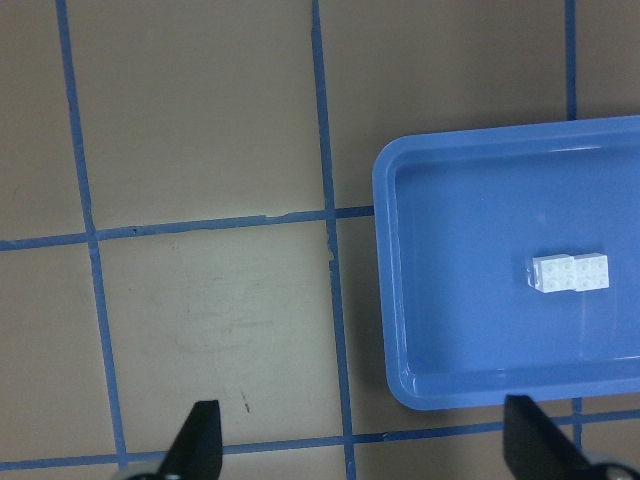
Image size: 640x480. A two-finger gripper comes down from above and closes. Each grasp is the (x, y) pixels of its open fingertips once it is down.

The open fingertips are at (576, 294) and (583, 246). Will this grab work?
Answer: Yes

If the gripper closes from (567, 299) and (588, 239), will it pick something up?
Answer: Yes

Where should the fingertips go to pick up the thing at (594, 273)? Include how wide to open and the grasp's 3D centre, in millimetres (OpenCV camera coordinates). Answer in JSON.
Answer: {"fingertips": [[564, 298], [566, 243]], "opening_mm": 55, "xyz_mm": [242, 29, 461]}

